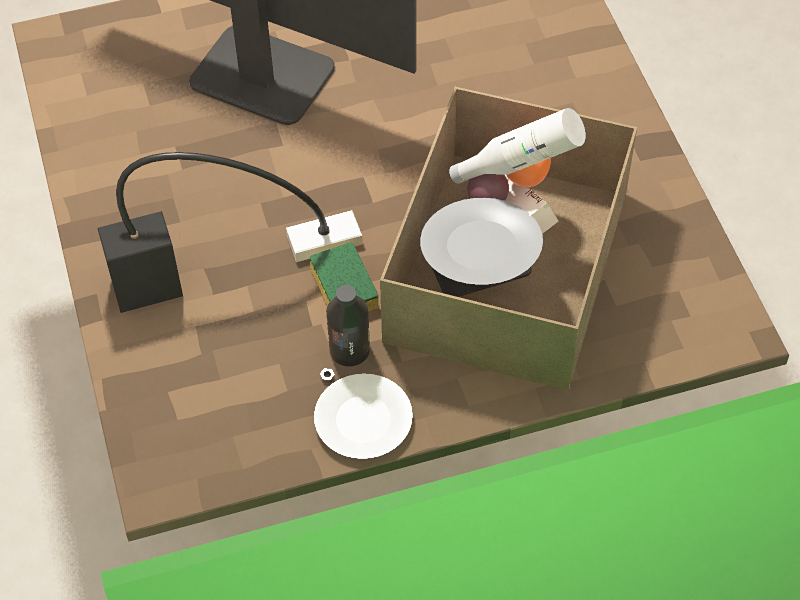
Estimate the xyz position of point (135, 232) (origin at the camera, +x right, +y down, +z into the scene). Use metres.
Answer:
(-0.404, -0.103, 2.453)

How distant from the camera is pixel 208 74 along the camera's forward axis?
282.4 cm

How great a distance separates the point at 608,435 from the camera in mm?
1806

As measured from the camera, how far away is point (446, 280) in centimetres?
248.7

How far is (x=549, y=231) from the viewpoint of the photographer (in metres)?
2.629

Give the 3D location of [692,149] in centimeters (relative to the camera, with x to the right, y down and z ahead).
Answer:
(69.1, -35.6, 379.3)

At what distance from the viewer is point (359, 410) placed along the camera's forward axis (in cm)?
243.8

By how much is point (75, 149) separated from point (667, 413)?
1.381 meters

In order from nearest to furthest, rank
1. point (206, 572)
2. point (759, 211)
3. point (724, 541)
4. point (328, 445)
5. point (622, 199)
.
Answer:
point (206, 572)
point (724, 541)
point (328, 445)
point (622, 199)
point (759, 211)

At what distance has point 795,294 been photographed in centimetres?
355.3

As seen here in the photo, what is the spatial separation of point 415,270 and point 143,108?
0.589m

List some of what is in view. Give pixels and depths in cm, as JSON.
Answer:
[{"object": "monitor", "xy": [294, 69], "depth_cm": 282.9}, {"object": "bottle", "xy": [524, 146], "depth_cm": 242.7}]

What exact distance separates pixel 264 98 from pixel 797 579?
3.951 feet

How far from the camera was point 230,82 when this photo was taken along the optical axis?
2.813m

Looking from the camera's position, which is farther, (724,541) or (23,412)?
(23,412)

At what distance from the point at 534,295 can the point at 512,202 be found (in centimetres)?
15.2

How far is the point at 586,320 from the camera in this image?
2.466m

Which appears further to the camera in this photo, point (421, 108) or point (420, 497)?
point (421, 108)
